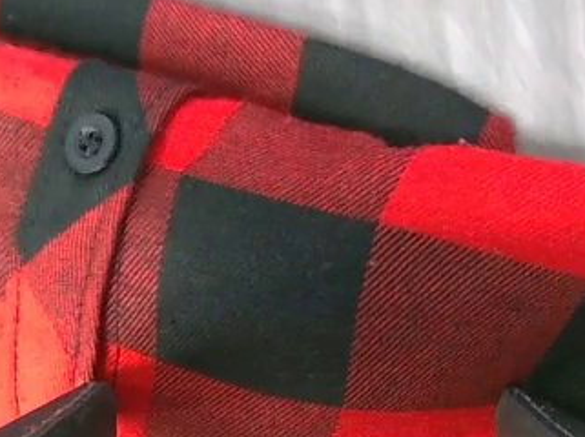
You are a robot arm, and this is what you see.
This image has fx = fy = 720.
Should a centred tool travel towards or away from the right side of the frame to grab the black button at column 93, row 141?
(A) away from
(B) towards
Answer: (A) away from
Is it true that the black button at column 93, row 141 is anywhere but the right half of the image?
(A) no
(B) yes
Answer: (B) yes
